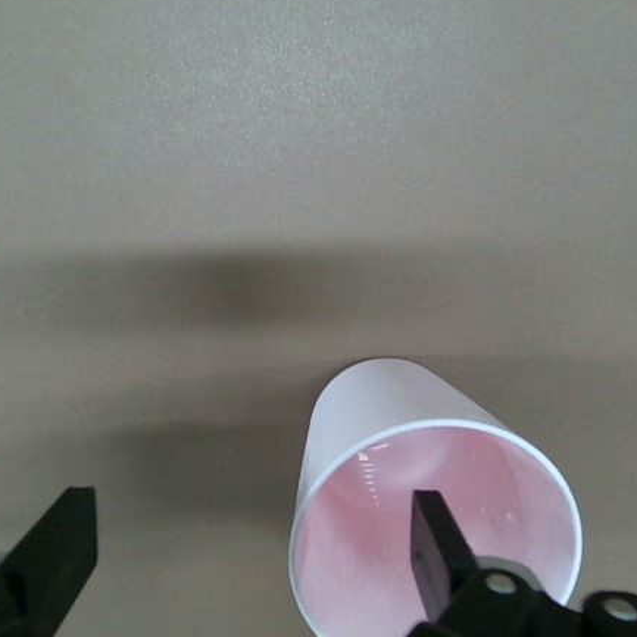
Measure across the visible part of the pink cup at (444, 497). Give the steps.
Real size ≈ 7.1 cm
Edge pixels: (297, 497), (573, 497)
Apparent size = 573 - 297 = 276 px
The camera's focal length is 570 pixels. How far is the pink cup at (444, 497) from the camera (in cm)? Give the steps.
Distance = focal length × real size / apparent size = 570 × 7.1 / 276 = 14.7 cm
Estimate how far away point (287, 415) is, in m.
0.22
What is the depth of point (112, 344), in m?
0.21
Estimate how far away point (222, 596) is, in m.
0.23
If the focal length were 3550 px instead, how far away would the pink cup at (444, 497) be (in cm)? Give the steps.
Distance = focal length × real size / apparent size = 3550 × 7.1 / 276 = 91.3 cm
